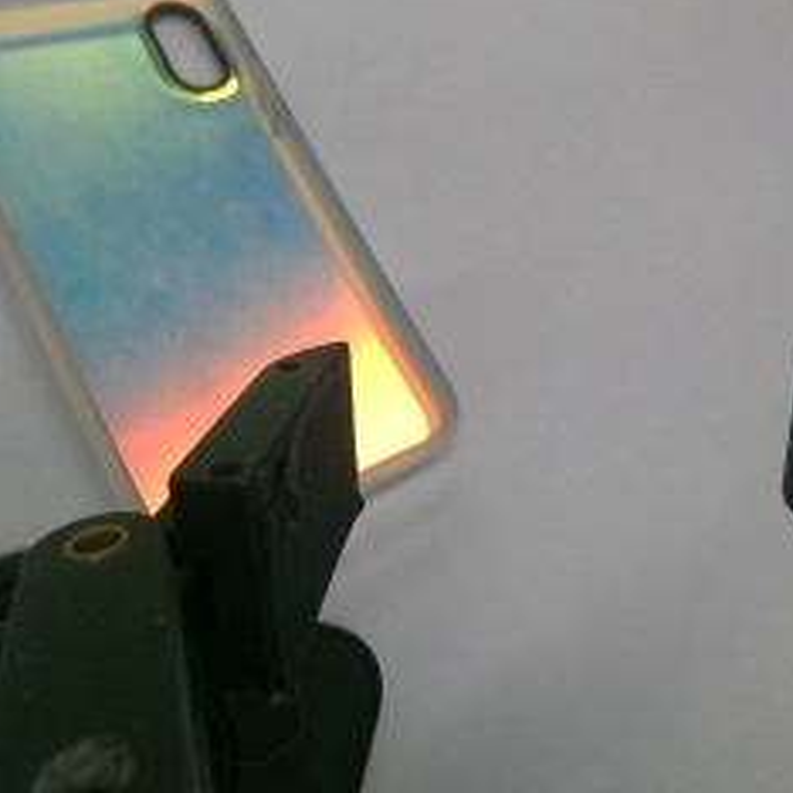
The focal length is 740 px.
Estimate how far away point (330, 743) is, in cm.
13.7
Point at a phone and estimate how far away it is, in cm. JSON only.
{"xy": [184, 255], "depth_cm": 17.5}
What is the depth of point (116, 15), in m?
0.195
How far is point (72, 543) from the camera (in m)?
0.070
